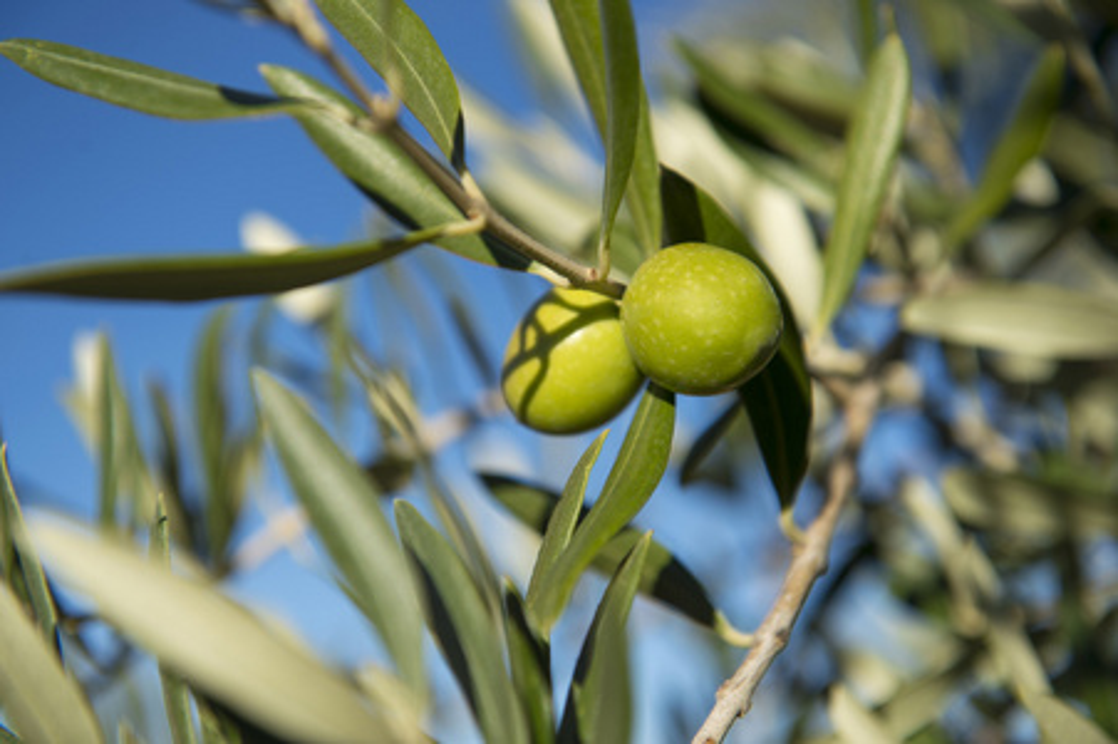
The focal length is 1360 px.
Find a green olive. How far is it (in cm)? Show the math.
Pixel: (700, 318)
Edge pixels: (623, 301), (779, 336)
Size in the image = √((779 - 623)² + (336 - 301)²) = 160 px
Real size ≈ 1.9 cm
Depth = focal length × real size / size in the image = 1360 × 1.9 / 160 = 16.1 cm
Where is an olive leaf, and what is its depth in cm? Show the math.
Pixel: (787, 365)
Edge pixels: (670, 169), (794, 502)
Size in the image = √((794 - 670)² + (502 - 169)²) = 355 px
Real size ≈ 4.8 cm
Depth = focal length × real size / size in the image = 1360 × 4.8 / 355 = 18.4 cm
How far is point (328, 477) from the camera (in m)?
0.156
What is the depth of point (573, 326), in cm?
17.8
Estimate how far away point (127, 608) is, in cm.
10.9
